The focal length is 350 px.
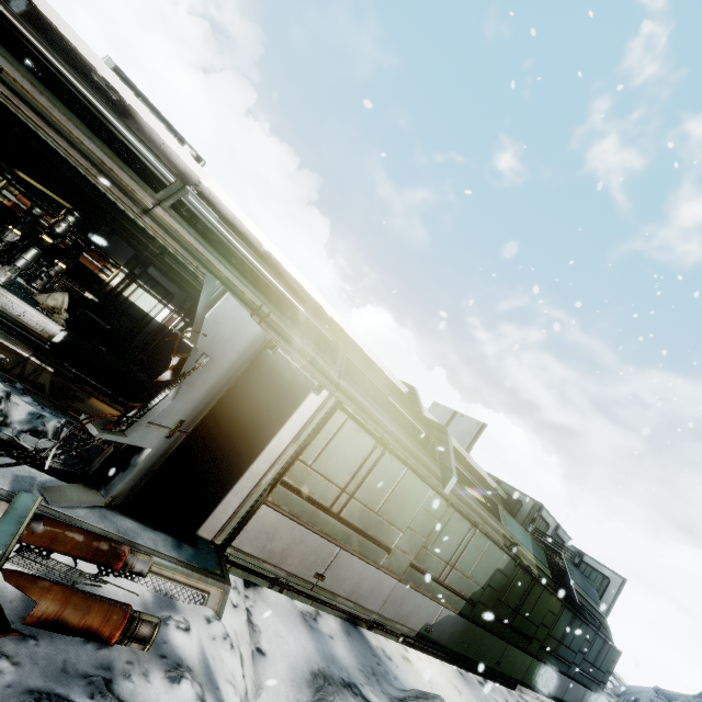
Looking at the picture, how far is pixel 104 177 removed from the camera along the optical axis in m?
3.91

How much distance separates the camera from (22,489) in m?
3.38

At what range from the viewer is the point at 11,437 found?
3.86 m

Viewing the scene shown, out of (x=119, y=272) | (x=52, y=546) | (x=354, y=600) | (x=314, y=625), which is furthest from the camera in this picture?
(x=119, y=272)

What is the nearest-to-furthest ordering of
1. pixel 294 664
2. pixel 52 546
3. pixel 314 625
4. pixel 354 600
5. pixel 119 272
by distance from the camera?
pixel 52 546
pixel 294 664
pixel 314 625
pixel 354 600
pixel 119 272

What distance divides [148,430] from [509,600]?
9.88 meters

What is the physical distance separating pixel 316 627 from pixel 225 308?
16.9 ft

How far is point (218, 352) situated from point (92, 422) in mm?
1367

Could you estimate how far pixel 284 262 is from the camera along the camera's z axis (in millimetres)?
7812

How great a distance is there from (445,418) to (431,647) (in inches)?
442

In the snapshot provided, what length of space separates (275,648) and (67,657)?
2.81m

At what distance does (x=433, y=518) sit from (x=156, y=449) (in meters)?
5.37

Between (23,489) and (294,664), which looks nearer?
(23,489)

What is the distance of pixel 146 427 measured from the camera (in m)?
3.82

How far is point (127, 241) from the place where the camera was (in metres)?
10.3

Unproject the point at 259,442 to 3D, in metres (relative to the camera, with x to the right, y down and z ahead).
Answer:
(-1.33, 1.33, 5.09)

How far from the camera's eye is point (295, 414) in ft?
17.4

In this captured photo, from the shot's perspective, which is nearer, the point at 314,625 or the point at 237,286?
the point at 237,286

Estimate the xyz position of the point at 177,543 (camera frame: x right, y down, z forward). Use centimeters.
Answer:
(-218, 241, 439)

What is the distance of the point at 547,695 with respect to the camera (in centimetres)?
1130

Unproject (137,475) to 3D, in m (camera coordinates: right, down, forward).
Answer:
(-2.53, 1.47, 4.16)

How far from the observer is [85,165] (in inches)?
148

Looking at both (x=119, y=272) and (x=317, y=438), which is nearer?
(x=317, y=438)
